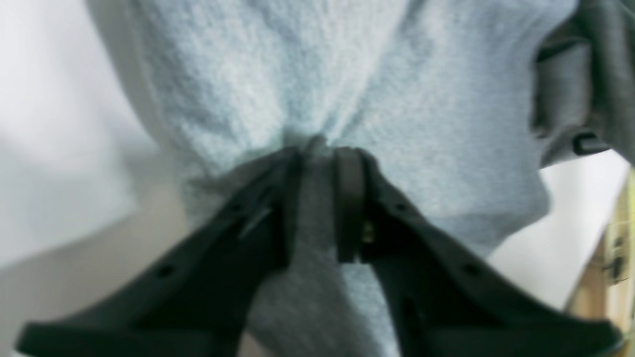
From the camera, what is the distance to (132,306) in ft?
0.166

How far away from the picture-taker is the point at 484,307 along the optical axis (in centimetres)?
5.1

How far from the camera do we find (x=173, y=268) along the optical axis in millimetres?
60
